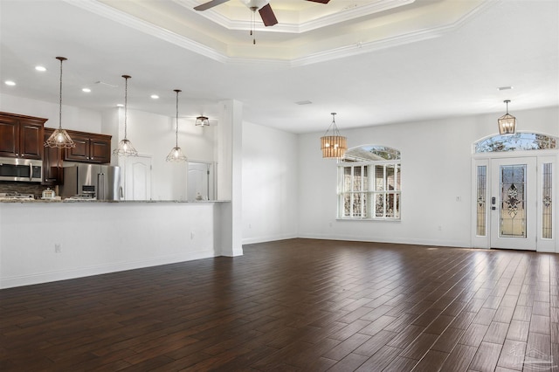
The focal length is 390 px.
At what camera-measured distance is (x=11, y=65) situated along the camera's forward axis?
19.0 feet

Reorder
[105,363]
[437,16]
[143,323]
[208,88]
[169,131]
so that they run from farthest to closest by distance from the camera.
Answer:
[169,131] → [208,88] → [437,16] → [143,323] → [105,363]

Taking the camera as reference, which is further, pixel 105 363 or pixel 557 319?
pixel 557 319

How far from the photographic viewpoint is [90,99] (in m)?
7.71

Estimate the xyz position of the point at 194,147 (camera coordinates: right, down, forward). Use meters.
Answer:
(-2.17, -0.99, 9.98)

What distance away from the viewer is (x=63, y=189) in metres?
7.92

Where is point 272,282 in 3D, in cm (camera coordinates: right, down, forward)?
(-9, 129, 524)

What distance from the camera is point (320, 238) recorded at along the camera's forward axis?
1140 cm

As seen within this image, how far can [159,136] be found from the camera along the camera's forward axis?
30.2 ft

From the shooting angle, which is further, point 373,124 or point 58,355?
point 373,124

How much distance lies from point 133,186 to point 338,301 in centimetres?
601

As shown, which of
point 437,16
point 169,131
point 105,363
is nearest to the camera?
point 105,363

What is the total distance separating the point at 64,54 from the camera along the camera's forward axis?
5336 millimetres

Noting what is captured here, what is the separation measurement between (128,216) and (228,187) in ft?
6.93

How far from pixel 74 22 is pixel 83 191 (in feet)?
13.9

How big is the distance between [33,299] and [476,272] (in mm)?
5934

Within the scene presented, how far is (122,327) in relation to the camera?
339cm

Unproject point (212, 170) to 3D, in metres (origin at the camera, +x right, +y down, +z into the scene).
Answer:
(-1.79, -0.41, 10.50)

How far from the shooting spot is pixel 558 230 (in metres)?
8.31

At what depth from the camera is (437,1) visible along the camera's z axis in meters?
4.75

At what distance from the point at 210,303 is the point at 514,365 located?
277 cm

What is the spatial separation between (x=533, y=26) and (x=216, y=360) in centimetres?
493
